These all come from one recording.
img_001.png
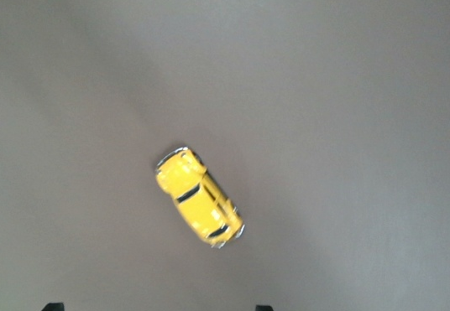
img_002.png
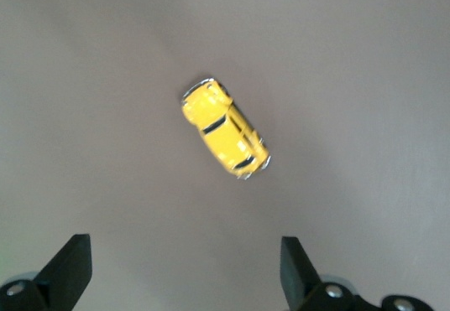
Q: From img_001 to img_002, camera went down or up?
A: down
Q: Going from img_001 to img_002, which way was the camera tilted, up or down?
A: down
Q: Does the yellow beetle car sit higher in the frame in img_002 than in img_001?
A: yes
